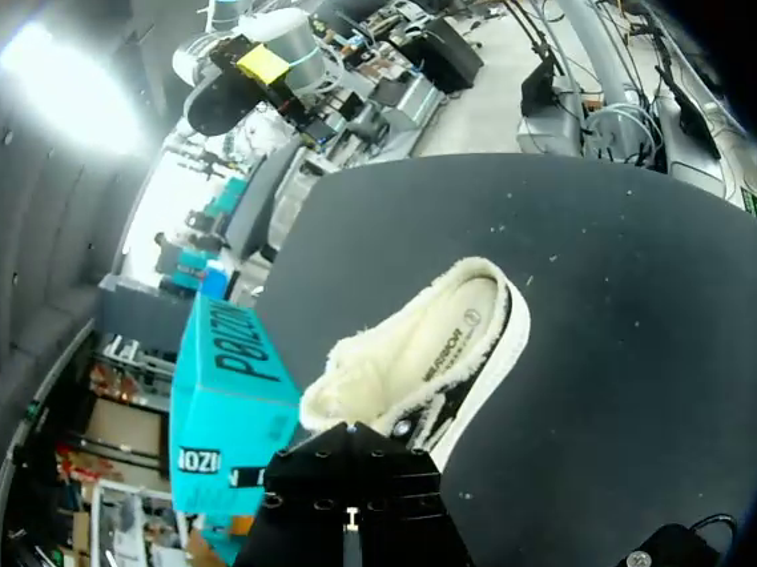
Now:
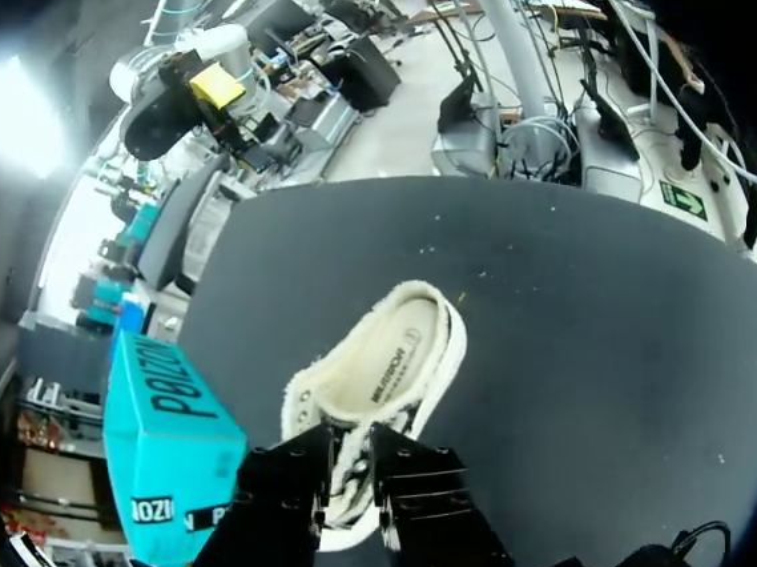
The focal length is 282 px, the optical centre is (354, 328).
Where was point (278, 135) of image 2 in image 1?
[364, 114]
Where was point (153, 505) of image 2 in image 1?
[200, 456]
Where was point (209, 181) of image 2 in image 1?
[294, 157]
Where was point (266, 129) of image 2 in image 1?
[352, 108]
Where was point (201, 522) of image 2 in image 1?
[245, 480]
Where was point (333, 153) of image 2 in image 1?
[420, 134]
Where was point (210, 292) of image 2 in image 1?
[288, 261]
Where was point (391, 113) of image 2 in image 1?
[477, 96]
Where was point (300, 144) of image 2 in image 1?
[387, 124]
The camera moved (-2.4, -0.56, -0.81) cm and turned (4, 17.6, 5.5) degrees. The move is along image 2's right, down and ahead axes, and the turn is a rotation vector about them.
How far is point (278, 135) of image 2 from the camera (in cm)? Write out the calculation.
Same point in image 1: (364, 114)
Lens distortion: too large to triangulate
Estimated depth ≈ 183.2 cm
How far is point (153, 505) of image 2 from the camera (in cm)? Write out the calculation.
Same point in image 1: (200, 456)
Lens distortion: too large to triangulate
Estimated depth ≈ 24.0 cm
